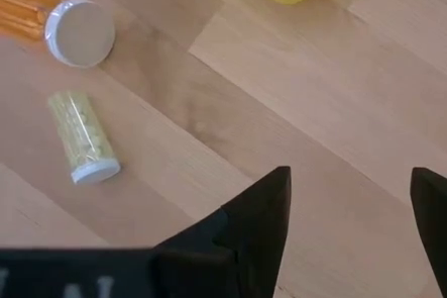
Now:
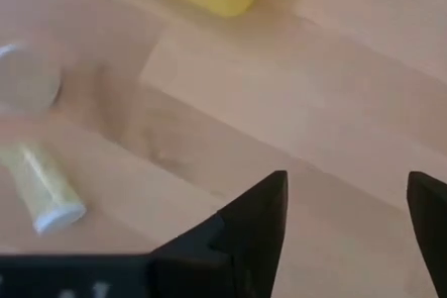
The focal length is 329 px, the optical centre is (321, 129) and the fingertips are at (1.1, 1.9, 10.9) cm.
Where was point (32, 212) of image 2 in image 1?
[72, 162]
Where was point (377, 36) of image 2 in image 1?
[423, 44]
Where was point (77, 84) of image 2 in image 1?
[128, 47]
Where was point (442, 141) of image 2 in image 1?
out of view
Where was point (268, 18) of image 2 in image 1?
[321, 11]
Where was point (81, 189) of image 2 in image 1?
[118, 147]
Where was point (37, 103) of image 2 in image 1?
[88, 59]
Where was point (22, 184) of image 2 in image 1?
[65, 133]
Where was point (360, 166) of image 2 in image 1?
[387, 165]
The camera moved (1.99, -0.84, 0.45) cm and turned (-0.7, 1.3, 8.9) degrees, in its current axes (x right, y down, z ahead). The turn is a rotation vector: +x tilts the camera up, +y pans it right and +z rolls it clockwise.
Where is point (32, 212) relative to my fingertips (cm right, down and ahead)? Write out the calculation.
In image 1: (72, 162)
Lens distortion: small
With the camera's turn undone = (72, 162) rotated by (0.7, -1.3, -8.9) degrees = (69, 198)
Parallax in x = 69 − 32 = 37 px
Pixels from centre = 69 − 321 = -252 px
Depth = (focal length × move right − pixels from centre × move ahead) / parallax = (329 × 1.99 − (-252) × 0.45) / 37 = (654.71 − (-113.4)) / 37 = 768.11 / 37 = 20.8 cm
Right of the camera ≈ -18.6 cm
Down from the camera ≈ 5.3 cm
Offset = (right, down, depth) − fingertips = (-18.6, 5.3, 20.8) − (1.1, 1.9, 10.9) = (-19.7, 3.4, 9.9) cm
Is that point where the fingertips would close? no
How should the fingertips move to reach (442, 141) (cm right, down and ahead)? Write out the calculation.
In image 1: out of view, so can't triangulate
Depth ≈ 23.7 cm
Right of the camera = (x − centre x) × depth / focal length = (442 − 321) × 23.7 / 329 = 8.7 cm
Down from the camera = (y − centre y) × depth / focal length = (141 − 129) × 23.7 / 329 = 0.9 cm
Offset = (right, down, depth) − fingertips = (8.7, 0.9, 23.7) − (1.1, 1.9, 10.9) = (7.6, -1.0, 12.8) cm
Is that point where the fingertips would close? no
